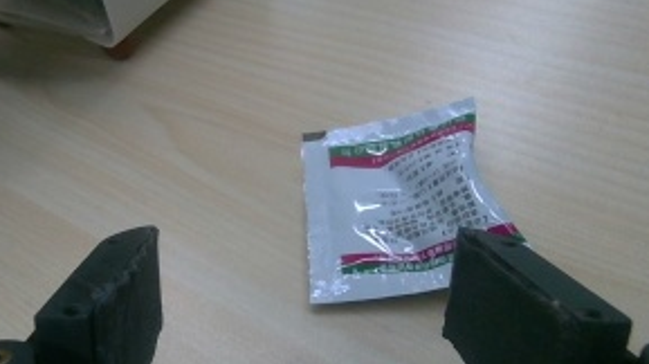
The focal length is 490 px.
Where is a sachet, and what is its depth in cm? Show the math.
Position in the image: (396, 207)
Edges: (306, 226), (486, 187)
Size in pixels = √((486 − 306)² + (226 − 187)²) = 184 px
True size ≈ 6.2 cm
Distance = focal length × true size / size in pixels = 490 × 6.2 / 184 = 16.5 cm
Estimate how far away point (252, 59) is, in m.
0.246
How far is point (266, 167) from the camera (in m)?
0.200
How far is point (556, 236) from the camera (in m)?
0.169
